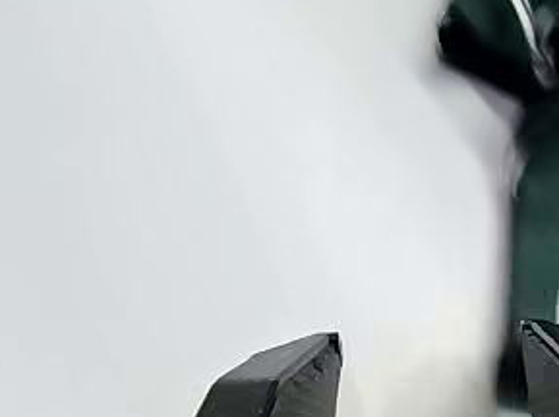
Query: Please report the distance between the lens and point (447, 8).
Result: 17.0cm
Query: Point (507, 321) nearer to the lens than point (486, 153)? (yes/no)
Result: yes
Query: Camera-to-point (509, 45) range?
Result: 15.5cm
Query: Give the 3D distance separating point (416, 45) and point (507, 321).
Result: 8.1cm
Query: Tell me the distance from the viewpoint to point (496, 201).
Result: 14.0cm
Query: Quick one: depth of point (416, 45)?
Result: 16.5cm
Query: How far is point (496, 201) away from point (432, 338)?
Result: 4.4cm
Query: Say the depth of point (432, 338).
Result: 11.5cm
